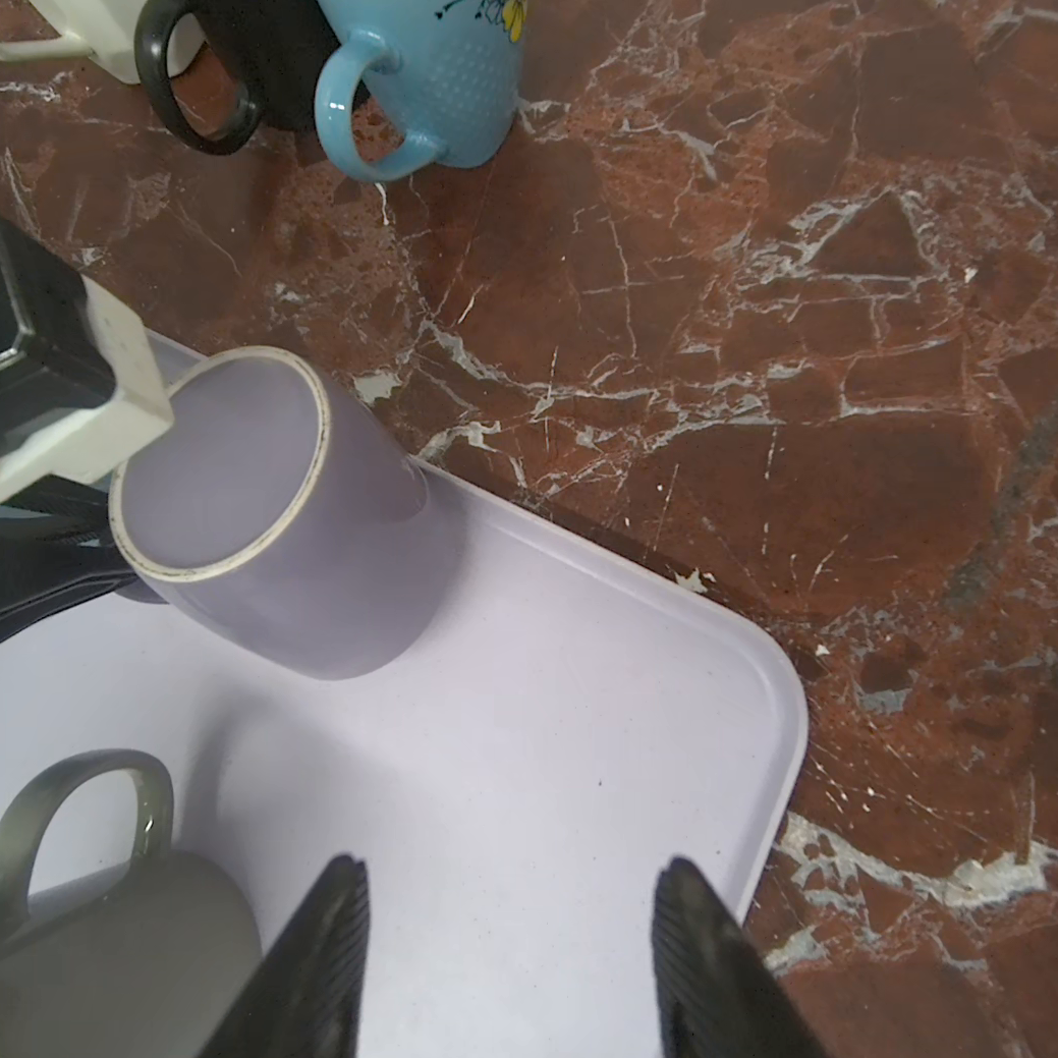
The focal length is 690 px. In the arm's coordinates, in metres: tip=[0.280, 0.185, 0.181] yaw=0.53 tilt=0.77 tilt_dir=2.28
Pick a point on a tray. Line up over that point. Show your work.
Tray: pixel (576, 738)
Where the gripper would land: (572, 781)
Error right in the picture ≈ 0.001 m
Error up in the picture ≈ 0.014 m
Picture right, in the arm's axes = (cos(yaw), sin(yaw)) = (cos(0.53), sin(0.53)) = (0.863, 0.506)
Picture up, in the arm's axes = (-sin(yaw), cos(yaw)) = (-0.506, 0.863)
Move = error right × picture right + error up × picture up = 0.001 × (0.863, 0.506) + 0.014 × (-0.506, 0.863) = (-0.006, 0.013) m
New position = tip + move = (0.280, 0.185) + (-0.006, 0.013) = (0.274, 0.198) m
Length of the move = √((-0.006)² + 0.013²) = 0.014 m
Lined up already (within 0.02 m)? 0.014 < 0.02, so yes
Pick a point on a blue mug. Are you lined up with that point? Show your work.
Blue mug: pixel (394, 13)
Where the gripper would land: (572, 781)
Error right in the picture ≈ -0.048 m
Error up in the picture ≈ 0.243 m
Picture right, in the arm's axes = (cos(yaw), sin(yaw)) = (cos(0.53), sin(0.53)) = (0.863, 0.506)
Picture up, in the arm's axes = (-sin(yaw), cos(yaw)) = (-0.506, 0.863)
Move = error right × picture right + error up × picture up = -0.048 × (0.863, 0.506) + 0.243 × (-0.506, 0.863) = (-0.164, 0.185) m
New position = tip + move = (0.280, 0.185) + (-0.164, 0.185) = (0.116, 0.370) m
Length of the move = √((-0.164)² + 0.185²) = 0.247 m
Lined up (within 0.02 m)? 0.247 ≥ 0.02, so no
